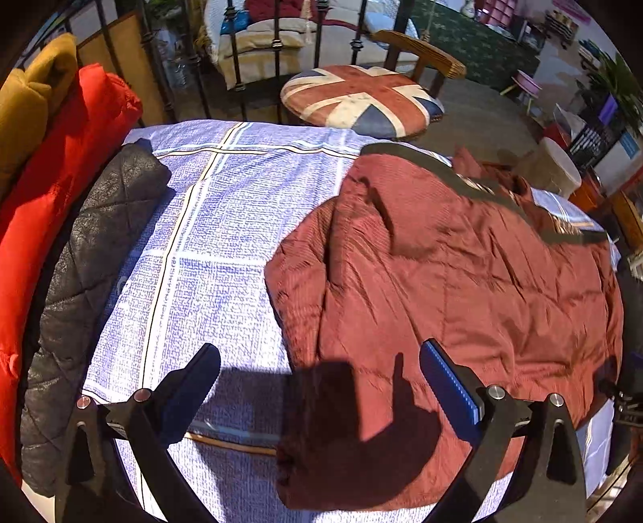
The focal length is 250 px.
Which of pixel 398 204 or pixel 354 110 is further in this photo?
pixel 354 110

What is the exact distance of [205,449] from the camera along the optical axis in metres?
0.14

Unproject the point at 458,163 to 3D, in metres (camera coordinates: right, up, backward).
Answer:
(0.167, 0.128, -0.248)

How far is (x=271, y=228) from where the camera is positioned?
23.3cm

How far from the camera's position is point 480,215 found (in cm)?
16.9

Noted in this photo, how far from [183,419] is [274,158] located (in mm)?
280

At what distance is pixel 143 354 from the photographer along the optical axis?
0.567ft

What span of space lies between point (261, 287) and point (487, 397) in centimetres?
18.8

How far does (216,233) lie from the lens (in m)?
0.23

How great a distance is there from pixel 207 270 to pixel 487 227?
247 millimetres

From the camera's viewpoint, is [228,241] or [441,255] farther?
[228,241]

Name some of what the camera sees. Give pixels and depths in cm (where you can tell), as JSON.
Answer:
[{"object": "black quilted jacket", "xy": [93, 257]}, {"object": "mustard garment", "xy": [36, 96]}, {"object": "blue checked sheet", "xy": [225, 225], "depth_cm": 23.2}, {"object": "red jacket", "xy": [68, 169]}, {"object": "maroon puffer jacket", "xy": [461, 274], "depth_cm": 16.2}]

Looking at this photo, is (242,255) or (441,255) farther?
(242,255)

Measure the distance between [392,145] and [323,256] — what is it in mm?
112

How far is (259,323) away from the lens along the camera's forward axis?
0.659 feet

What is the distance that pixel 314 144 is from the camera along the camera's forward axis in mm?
291

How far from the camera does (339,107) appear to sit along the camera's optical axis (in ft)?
1.29

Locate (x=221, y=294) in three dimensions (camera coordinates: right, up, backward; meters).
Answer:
(-0.088, -0.023, -0.206)
